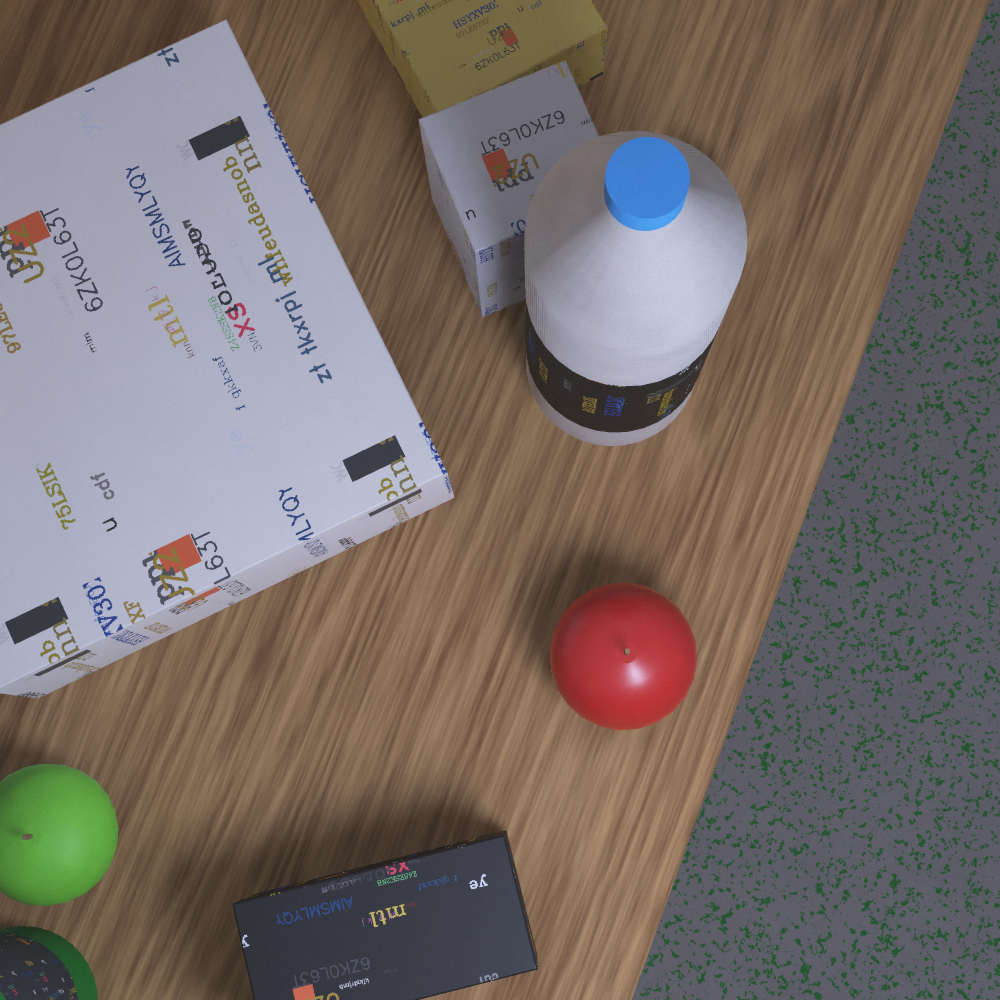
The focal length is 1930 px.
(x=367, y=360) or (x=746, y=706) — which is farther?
(x=746, y=706)

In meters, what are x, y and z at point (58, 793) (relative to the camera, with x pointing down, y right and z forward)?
(0.139, -0.208, 0.909)

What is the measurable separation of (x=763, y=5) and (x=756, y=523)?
0.275 m

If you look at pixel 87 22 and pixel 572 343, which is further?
pixel 87 22

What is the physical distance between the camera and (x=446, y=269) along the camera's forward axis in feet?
3.275

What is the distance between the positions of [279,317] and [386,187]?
5.16 inches

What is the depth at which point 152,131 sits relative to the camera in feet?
3.026

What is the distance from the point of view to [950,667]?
5.592 feet

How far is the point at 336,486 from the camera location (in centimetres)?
89.7

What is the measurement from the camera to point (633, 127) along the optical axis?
1007 mm

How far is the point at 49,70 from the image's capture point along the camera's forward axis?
1.017 meters

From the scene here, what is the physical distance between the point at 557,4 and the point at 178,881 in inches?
18.61

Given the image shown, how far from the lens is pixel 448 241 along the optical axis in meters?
1.000

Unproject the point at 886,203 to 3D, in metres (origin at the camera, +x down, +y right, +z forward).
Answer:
(-0.154, 0.201, 0.999)

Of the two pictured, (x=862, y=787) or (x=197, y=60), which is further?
(x=862, y=787)

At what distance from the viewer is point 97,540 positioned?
0.895 m

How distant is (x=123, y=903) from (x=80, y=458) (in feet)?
0.744

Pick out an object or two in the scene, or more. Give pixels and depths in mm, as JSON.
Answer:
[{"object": "bottle", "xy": [627, 282], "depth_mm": 724}]
